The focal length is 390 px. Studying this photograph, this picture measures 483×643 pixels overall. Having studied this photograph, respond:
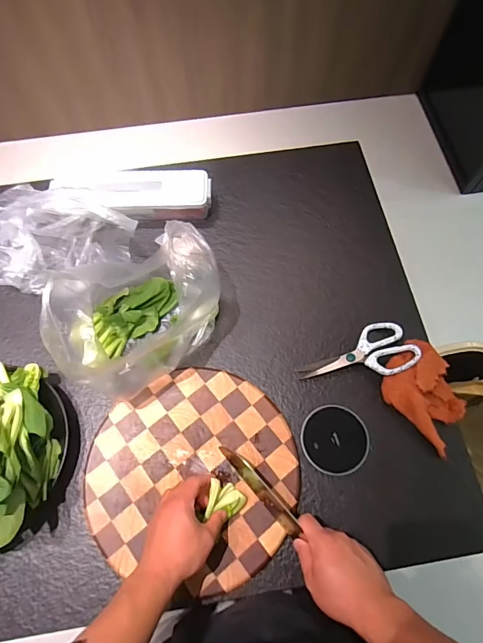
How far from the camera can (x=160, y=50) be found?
1.63 metres

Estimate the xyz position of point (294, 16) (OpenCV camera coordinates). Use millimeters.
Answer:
(219, -1268, 1627)

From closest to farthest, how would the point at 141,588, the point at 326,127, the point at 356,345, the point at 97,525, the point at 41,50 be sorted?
the point at 141,588, the point at 97,525, the point at 356,345, the point at 41,50, the point at 326,127

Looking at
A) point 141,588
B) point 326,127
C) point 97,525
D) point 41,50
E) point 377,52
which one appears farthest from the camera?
point 326,127

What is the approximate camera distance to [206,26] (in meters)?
1.60

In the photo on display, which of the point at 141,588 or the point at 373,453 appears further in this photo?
the point at 373,453

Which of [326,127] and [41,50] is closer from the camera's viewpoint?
[41,50]

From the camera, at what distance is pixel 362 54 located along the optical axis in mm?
1760

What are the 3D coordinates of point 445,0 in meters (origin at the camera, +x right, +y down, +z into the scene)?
(0.852, -1.337, 1.633)

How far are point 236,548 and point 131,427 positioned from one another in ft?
0.78

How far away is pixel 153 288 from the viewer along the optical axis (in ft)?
2.30

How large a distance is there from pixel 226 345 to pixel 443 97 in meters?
1.81

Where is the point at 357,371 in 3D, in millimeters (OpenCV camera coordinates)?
(197, 86, 669)

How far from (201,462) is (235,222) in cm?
45.8

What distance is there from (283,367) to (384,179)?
175.6 centimetres

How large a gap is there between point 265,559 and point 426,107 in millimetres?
2093

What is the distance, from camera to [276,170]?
83.6cm

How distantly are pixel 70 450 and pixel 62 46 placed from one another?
1.69m

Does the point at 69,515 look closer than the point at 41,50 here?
Yes

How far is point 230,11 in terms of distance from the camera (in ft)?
5.14

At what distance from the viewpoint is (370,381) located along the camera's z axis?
0.66m

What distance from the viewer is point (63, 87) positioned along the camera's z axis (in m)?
1.73

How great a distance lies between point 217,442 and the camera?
61.4 cm
